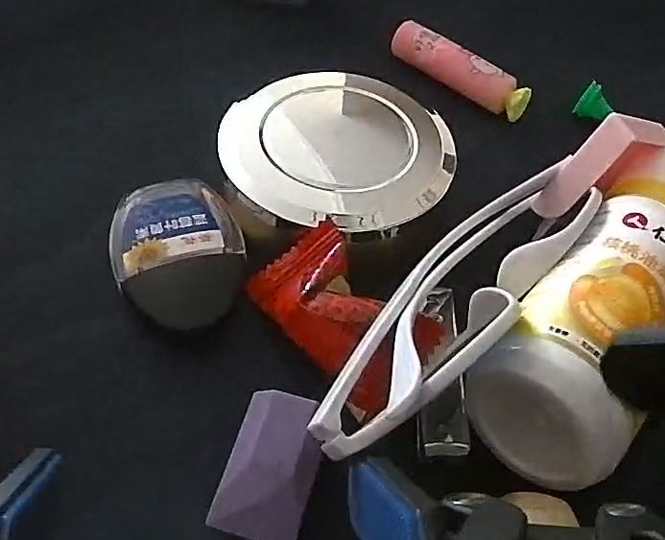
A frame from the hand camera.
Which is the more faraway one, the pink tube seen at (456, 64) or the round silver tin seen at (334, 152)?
The pink tube

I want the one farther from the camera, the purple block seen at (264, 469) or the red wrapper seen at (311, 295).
The red wrapper

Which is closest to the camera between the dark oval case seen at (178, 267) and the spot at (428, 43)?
The dark oval case seen at (178, 267)

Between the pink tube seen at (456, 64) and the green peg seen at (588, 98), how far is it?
5.6 cm

